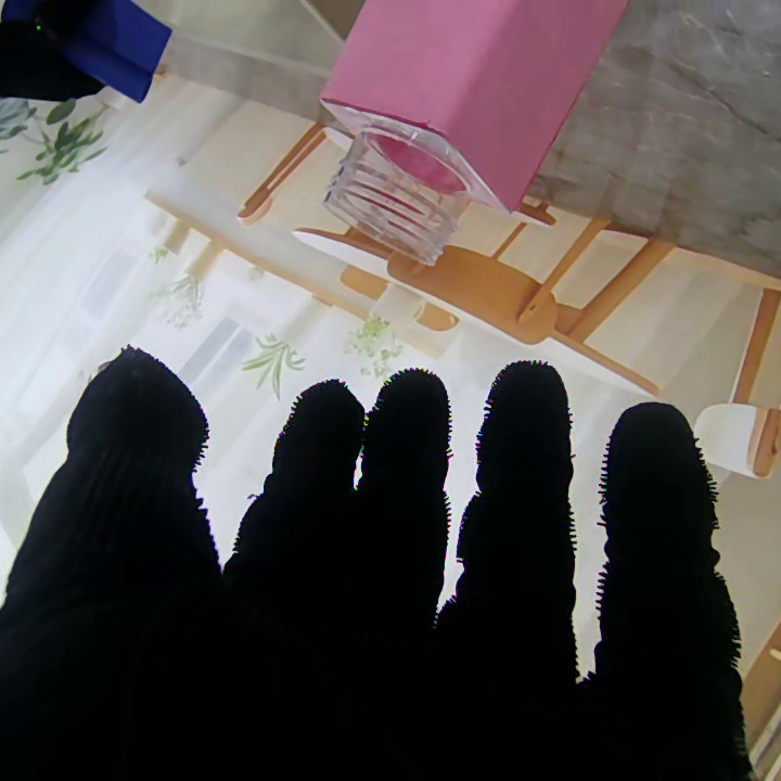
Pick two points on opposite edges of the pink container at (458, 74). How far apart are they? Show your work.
True size ≈ 7.5 cm
Edges: (347, 39), (551, 145)
Apparent size = √((551 - 347)² + (145 - 39)²) = 230 px
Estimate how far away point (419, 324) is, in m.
0.53
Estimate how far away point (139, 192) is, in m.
0.77
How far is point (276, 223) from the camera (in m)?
0.68
